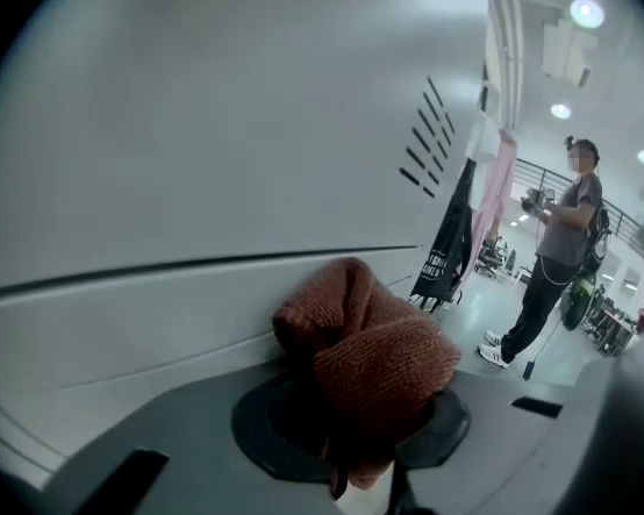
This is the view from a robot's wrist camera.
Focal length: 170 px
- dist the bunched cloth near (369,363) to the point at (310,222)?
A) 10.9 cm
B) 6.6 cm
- B
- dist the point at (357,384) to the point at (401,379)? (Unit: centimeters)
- 2.0 cm.
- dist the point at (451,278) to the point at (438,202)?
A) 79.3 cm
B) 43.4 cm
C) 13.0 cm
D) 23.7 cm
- A
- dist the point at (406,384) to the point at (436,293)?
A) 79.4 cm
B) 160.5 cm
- A
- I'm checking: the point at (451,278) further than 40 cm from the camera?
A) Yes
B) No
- A
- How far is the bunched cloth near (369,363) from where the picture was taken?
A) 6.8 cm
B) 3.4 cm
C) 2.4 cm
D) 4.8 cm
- A
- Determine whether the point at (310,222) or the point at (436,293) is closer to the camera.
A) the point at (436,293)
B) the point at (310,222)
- B
